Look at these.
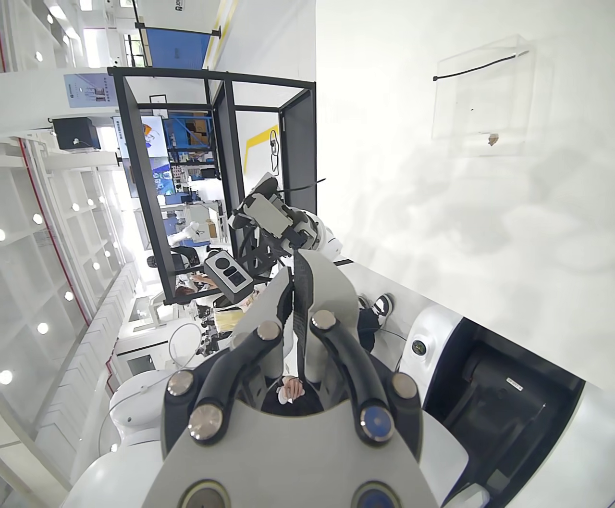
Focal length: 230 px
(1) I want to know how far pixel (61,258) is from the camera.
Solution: About 137.9 in.
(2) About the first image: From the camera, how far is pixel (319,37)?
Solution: About 20.1 in.
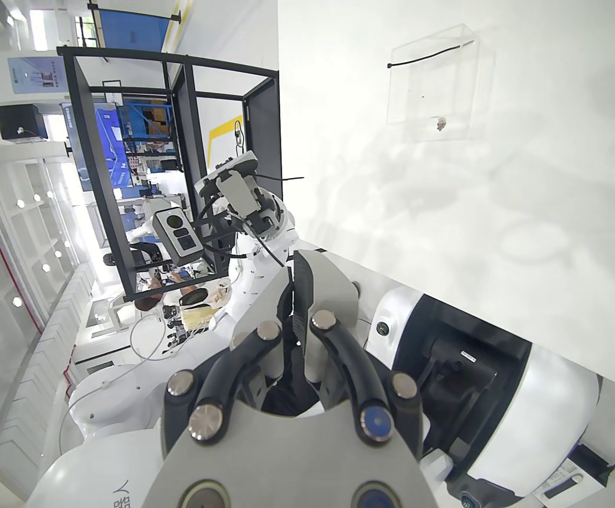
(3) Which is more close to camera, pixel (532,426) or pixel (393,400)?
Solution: Pixel (393,400).
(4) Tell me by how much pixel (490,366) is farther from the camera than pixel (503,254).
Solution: About 12.6 in.
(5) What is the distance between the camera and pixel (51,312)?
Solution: About 141.7 in.
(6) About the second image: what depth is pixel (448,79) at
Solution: About 10.9 in.
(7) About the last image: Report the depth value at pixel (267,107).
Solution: About 38.2 in.
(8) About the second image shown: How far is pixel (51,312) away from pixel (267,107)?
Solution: About 196.5 in.
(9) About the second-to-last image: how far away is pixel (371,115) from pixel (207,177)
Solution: About 156.8 in.
